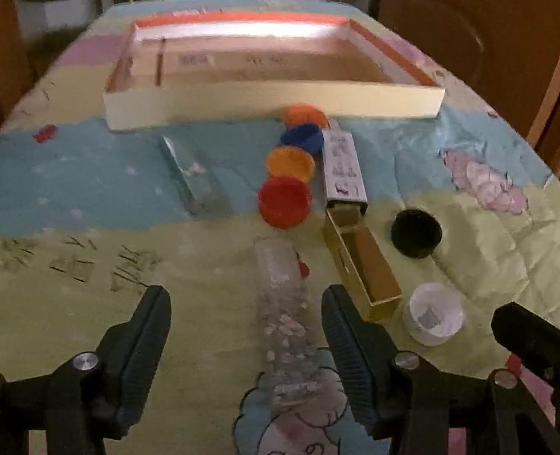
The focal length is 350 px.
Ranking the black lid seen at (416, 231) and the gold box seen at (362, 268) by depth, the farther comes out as the black lid.
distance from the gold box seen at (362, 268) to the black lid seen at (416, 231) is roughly 0.05 meters
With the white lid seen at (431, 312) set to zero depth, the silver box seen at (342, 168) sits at 0.06 meters.
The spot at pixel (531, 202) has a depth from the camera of 0.24 meters.
